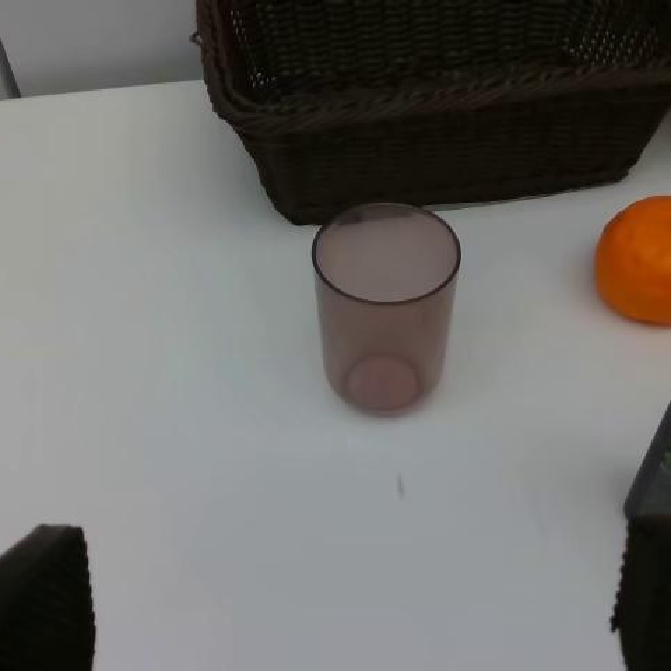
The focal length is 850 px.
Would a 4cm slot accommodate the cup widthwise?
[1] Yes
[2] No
2
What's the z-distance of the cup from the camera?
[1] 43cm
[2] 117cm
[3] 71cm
1
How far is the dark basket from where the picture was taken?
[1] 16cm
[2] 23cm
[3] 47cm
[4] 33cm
3
